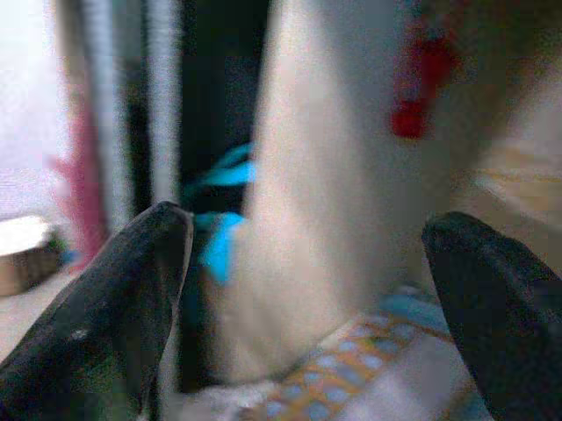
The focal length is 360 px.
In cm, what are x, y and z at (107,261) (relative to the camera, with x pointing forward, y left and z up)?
(6.8, 3.3, -1.0)

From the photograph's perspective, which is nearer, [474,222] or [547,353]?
[547,353]

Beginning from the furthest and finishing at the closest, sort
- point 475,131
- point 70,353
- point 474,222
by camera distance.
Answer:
point 475,131 > point 474,222 > point 70,353

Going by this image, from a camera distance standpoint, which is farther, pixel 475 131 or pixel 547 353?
pixel 475 131

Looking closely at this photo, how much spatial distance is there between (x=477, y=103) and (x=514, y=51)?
14.3 cm

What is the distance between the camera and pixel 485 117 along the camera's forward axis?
0.843 m

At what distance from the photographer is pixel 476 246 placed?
0.077 meters

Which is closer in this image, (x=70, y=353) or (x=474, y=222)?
(x=70, y=353)

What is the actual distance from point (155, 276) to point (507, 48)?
976mm

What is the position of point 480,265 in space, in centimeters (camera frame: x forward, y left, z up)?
(7.5, -4.2, -1.2)

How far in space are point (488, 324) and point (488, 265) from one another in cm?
1.2

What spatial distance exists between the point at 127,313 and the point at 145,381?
0.065 ft

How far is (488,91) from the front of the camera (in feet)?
2.685

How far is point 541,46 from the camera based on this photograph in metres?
0.833

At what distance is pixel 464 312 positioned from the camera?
0.270 feet

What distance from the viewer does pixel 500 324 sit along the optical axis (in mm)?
69

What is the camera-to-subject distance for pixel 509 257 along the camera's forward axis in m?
0.071

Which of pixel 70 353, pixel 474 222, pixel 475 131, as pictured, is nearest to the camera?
pixel 70 353

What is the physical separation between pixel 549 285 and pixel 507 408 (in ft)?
0.084

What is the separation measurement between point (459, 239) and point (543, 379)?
0.031m

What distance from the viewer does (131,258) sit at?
6.8 centimetres

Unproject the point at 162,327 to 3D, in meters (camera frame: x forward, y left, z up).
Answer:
(0.082, 0.027, -0.027)

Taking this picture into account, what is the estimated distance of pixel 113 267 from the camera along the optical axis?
0.066 metres
